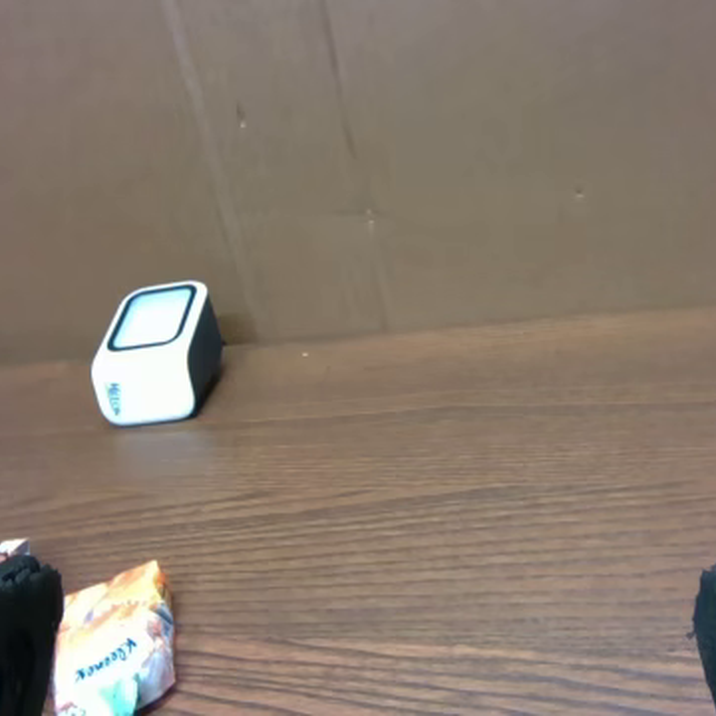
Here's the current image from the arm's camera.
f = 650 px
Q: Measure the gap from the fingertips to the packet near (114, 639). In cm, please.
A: 26.5
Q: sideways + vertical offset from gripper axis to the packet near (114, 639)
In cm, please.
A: 13.2 left; 17.7 down
